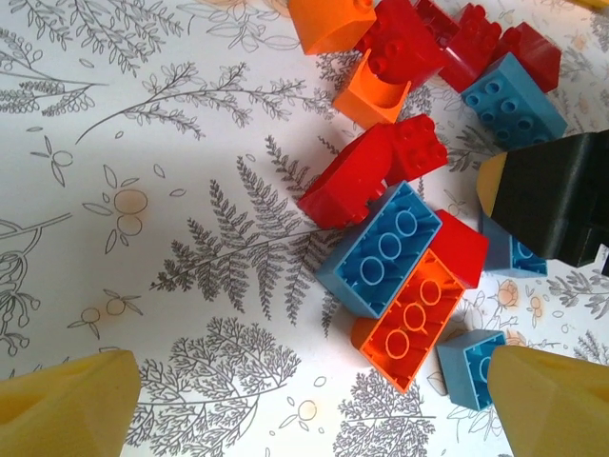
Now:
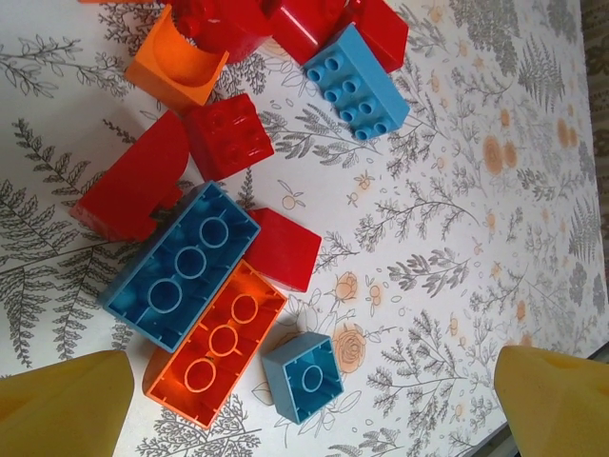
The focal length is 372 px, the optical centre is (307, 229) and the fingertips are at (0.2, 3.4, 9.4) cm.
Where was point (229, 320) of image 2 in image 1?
[418, 300]
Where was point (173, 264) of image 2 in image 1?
[378, 245]
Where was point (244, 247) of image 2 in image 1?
[429, 238]
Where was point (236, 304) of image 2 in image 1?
[423, 286]
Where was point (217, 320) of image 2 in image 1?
[409, 298]
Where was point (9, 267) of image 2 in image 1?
[259, 241]
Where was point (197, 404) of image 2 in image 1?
[395, 368]
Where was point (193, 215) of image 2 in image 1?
[391, 208]
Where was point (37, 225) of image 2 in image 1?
[277, 212]
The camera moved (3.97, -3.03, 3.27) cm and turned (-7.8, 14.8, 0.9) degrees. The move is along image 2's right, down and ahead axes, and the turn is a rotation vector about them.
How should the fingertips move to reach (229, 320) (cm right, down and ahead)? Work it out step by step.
Match in image 1: (418, 300)
Lens distortion: small
With the camera's turn undone = (418, 300) rotated by (7.8, -14.8, -0.9) degrees = (318, 246)
Disparity in x = 318 − 229 = 89 px
Pixels from centre = 318 − 307 = 11 px
Depth = (focal length × move right − pixels from centre × move ahead) ÷ disparity = (372 × 3.97 − 11 × 3.27) ÷ 89 = (1476.84 − 35.97) ÷ 89 = 1440.87 ÷ 89 = 16.2 cm
Right of the camera = (x − centre x) × depth ÷ focal length = (229 − 307) × 16.2 ÷ 372 = -3.4 cm
Down from the camera = (y − centre y) × depth ÷ focal length = (320 − 229) × 16.2 ÷ 372 = 4.0 cm
Offset = (right, down, depth) − fingertips = (-3.4, 4.0, 16.2) − (0.2, 3.4, 9.4) = (-3.6, 0.6, 6.8) cm
If I closed now, would that point be between the fingertips? no
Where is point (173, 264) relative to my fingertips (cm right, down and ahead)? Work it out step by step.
Match in image 1: (378, 245)
Lens distortion: small
With the camera's turn undone = (378, 245) rotated by (7.8, -14.8, -0.9) degrees = (281, 194)
Disparity in x = 281 − 173 = 108 px
Pixels from centre = 281 − 307 = -26 px
Depth = (focal length × move right − pixels from centre × move ahead) ÷ disparity = (372 × 3.97 − (-26) × 3.27) ÷ 108 = (1476.84 − (-85.02)) ÷ 108 = 1561.86 ÷ 108 = 14.5 cm
Right of the camera = (x − centre x) × depth ÷ focal length = (173 − 307) × 14.5 ÷ 372 = -5.2 cm
Down from the camera = (y − centre y) × depth ÷ focal length = (264 − 229) × 14.5 ÷ 372 = 1.4 cm
Offset = (right, down, depth) − fingertips = (-5.2, 1.4, 14.5) − (0.2, 3.4, 9.4) = (-5.4, -2.0, 5.1) cm
If I closed now, would that point be between the fingertips? no
